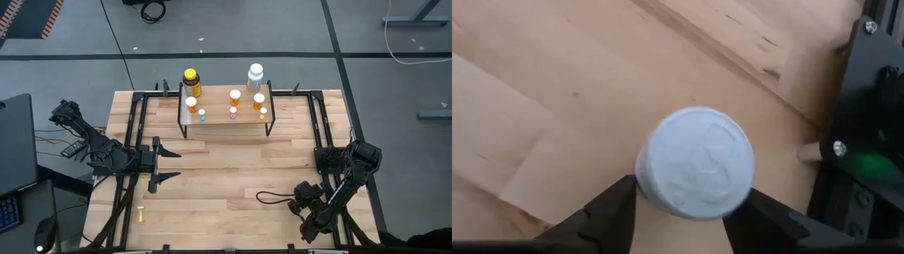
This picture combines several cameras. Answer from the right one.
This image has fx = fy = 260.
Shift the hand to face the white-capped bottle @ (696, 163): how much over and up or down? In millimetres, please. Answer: Right by 1 millimetre and up by 22 millimetres
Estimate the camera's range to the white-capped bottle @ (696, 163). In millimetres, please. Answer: 77 millimetres
